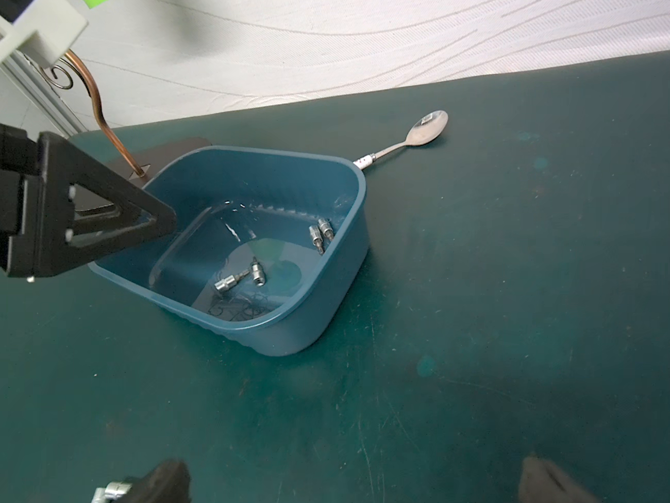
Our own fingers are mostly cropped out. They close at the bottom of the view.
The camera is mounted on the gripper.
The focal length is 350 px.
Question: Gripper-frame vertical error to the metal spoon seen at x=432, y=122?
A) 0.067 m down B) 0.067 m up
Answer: B)

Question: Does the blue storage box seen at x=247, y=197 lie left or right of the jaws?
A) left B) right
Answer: A)

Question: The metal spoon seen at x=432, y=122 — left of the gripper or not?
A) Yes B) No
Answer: B)

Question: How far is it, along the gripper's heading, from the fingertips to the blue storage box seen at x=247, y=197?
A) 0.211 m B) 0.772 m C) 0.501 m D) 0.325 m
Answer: D)

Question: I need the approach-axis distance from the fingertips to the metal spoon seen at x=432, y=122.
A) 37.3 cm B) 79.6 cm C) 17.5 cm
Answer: A)

